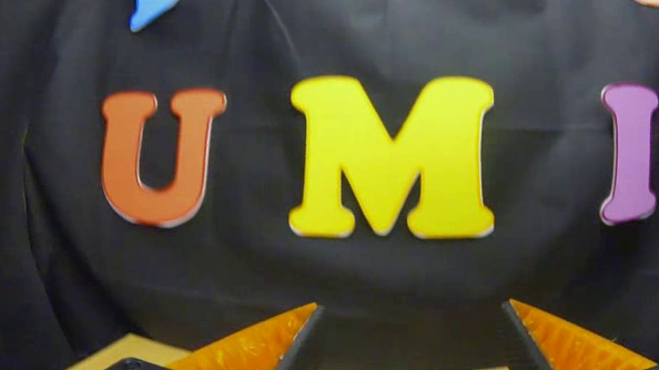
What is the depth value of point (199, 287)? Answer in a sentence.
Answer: The camera sees point (199, 287) at a depth of 639 millimetres.
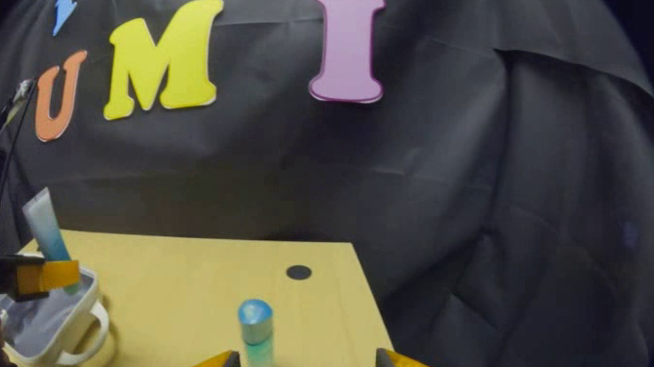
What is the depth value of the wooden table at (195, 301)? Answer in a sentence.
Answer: The camera sees the wooden table at (195, 301) at a depth of 449 millimetres.
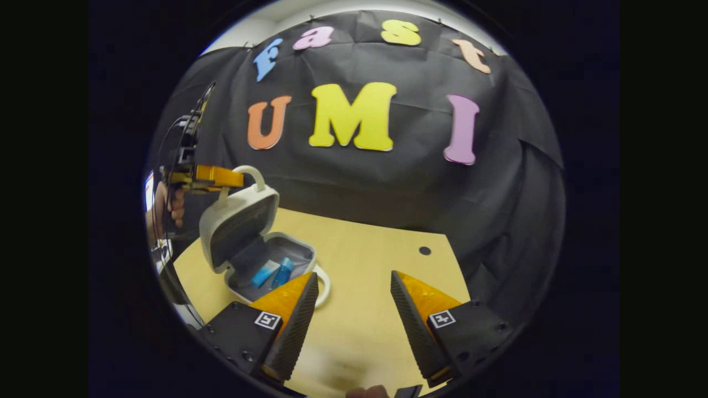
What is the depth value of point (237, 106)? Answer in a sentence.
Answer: The camera sees point (237, 106) at a depth of 765 millimetres.
